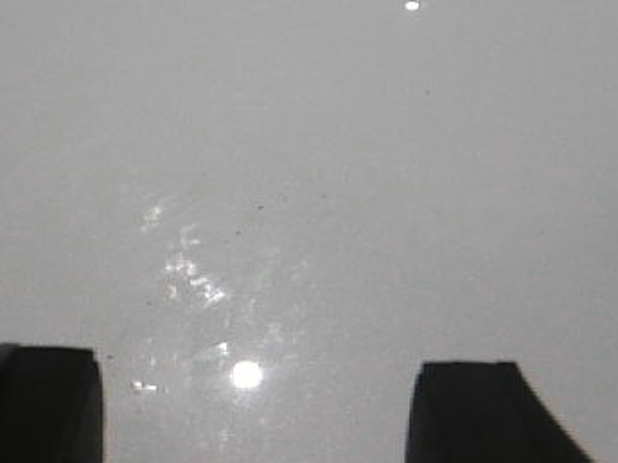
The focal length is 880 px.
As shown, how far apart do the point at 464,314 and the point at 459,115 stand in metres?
0.121

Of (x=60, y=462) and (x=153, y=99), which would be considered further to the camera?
(x=153, y=99)

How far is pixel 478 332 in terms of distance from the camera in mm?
364

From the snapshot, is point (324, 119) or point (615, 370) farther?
point (324, 119)

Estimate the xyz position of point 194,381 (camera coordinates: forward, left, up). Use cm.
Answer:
(35.0, 4.6, -6.0)

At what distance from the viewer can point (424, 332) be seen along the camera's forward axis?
0.364 m

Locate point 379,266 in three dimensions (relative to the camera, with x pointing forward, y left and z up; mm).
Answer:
(386, -31, -15)

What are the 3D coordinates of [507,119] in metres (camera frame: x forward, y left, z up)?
(0.445, -0.099, 0.056)

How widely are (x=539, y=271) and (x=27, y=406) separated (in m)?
0.313

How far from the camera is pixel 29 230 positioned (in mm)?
402

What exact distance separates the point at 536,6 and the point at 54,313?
1.032ft

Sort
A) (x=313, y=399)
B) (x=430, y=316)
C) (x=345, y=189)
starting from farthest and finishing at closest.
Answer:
(x=345, y=189) → (x=430, y=316) → (x=313, y=399)

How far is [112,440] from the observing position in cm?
33.4

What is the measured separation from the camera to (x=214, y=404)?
344 mm

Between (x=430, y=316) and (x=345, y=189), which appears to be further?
(x=345, y=189)

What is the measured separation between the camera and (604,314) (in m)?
0.369

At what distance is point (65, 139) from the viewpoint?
44.0cm

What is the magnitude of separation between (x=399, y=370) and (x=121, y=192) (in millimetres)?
158

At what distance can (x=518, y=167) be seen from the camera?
0.423 metres

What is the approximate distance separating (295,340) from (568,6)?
268 mm

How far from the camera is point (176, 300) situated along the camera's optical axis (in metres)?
0.376

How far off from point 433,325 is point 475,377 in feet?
0.849

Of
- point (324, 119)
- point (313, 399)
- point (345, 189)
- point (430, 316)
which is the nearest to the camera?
point (313, 399)
